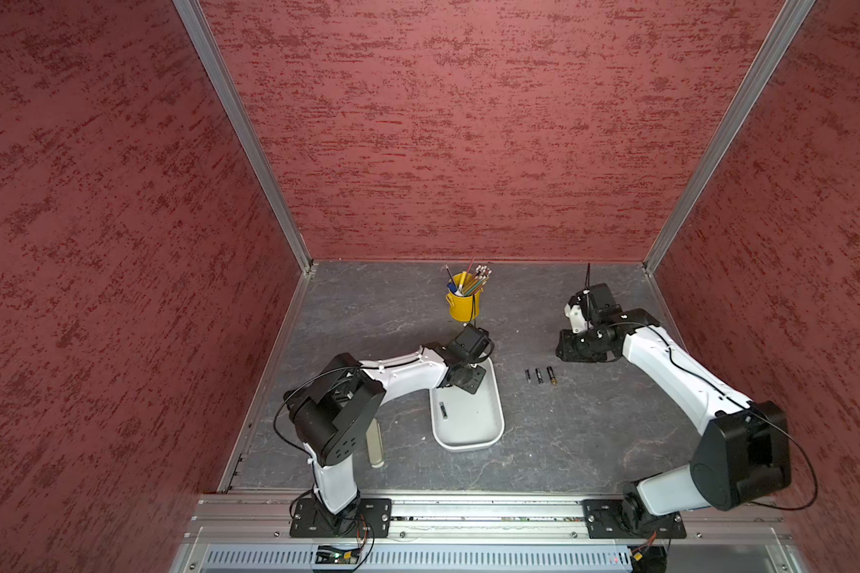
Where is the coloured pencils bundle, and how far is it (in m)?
(469, 282), 1.006 m
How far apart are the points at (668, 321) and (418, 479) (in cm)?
88.8
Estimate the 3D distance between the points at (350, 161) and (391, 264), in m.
0.37
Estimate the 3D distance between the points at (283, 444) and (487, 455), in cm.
49.3
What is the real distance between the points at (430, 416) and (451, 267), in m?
0.56
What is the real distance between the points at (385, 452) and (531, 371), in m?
0.42
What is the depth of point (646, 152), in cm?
96.5
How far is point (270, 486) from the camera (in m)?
0.80
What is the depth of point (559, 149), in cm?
95.3
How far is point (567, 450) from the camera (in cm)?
84.8
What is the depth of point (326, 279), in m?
1.19
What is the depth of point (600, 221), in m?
1.15
